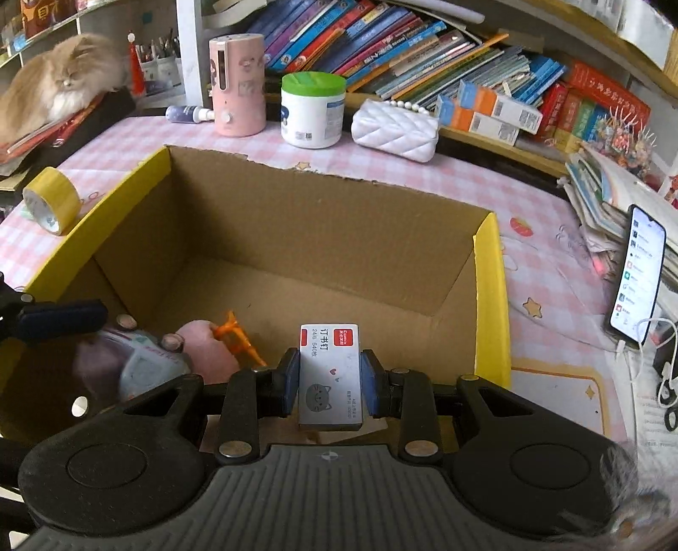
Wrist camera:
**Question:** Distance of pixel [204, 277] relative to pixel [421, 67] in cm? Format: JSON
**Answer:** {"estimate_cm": 49.2}

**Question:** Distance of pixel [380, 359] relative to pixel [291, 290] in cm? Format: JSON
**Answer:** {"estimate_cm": 9.7}

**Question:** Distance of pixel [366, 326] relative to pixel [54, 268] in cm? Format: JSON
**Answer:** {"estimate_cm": 23.3}

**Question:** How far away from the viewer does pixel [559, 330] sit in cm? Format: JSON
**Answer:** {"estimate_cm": 26.7}

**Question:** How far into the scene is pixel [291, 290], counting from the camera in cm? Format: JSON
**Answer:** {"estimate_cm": 27.6}

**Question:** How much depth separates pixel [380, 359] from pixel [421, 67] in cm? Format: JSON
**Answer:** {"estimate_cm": 20.3}

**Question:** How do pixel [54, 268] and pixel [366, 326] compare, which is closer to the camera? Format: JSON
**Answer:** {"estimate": "pixel [54, 268]"}

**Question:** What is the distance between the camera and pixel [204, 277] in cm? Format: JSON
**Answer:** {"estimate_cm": 27.8}

